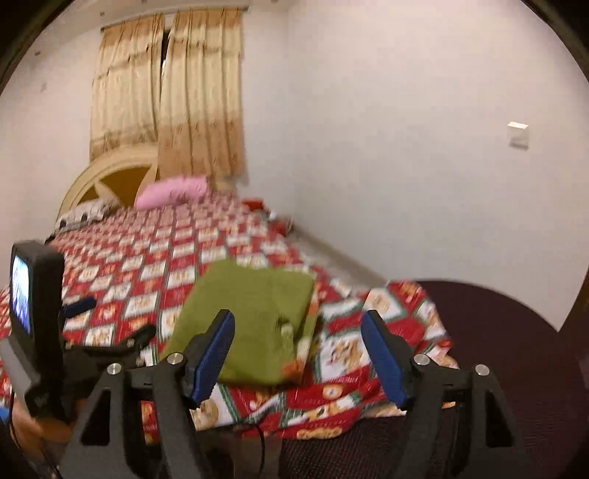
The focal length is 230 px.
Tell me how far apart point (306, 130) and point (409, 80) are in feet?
3.692

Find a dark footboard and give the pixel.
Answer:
(515,350)

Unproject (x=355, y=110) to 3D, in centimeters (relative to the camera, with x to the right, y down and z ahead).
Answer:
(39.9, -95.5, 126.0)

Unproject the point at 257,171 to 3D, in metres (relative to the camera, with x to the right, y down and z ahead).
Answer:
(-0.387, -0.815, 2.145)

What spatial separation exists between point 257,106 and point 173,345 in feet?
7.479

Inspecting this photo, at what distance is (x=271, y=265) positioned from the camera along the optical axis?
0.598 meters

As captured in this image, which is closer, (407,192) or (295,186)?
(407,192)

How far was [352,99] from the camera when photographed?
1244mm

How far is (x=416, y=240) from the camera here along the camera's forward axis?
3.784 ft

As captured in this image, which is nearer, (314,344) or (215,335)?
(215,335)

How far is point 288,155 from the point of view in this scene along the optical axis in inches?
87.22

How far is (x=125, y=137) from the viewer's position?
1.391 metres

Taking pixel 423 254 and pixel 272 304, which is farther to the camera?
pixel 423 254

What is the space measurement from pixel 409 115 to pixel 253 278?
3.822ft

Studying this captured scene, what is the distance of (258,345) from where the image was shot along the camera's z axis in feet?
0.869

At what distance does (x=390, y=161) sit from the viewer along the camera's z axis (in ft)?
3.842

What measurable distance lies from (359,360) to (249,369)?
0.509 feet

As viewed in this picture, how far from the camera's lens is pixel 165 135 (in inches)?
60.54
